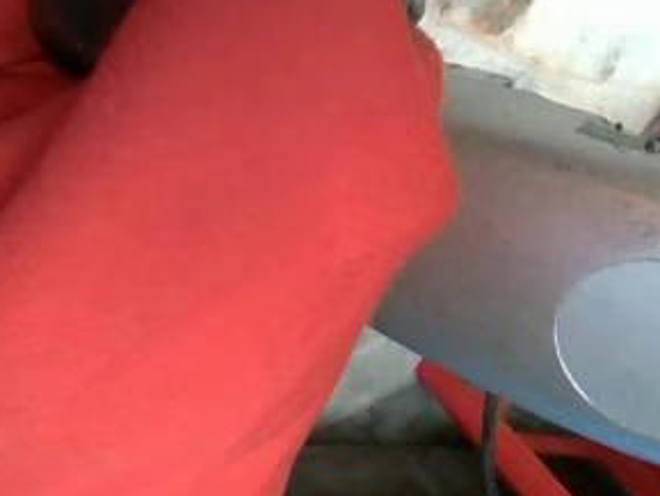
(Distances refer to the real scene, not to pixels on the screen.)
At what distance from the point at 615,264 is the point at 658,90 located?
3.252 ft

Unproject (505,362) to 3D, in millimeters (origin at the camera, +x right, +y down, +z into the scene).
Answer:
(52, 34, 293)

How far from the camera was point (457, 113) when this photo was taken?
0.974ft

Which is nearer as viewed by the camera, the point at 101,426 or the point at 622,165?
the point at 101,426

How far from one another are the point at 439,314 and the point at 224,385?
0.23 meters

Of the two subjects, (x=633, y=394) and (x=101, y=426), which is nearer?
(x=101, y=426)

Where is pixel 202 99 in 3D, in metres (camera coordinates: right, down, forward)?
(-0.009, -0.010, 0.063)

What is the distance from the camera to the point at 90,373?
0.239 ft

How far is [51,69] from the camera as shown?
0.295 feet

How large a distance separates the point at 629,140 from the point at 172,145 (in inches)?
9.72

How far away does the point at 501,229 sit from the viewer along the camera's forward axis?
0.918 feet

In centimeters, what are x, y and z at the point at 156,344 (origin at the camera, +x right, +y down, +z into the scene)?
(-1.4, 0.8, 7.2)

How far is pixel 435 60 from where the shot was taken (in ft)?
0.25

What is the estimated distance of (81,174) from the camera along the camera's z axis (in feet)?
0.21

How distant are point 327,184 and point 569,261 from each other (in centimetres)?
21.6

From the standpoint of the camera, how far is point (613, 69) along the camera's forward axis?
1.13 meters

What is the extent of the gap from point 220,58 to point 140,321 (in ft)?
0.07

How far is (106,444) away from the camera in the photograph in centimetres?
7.8

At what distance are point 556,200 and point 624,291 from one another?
0.03 m

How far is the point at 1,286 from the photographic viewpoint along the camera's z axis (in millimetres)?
72
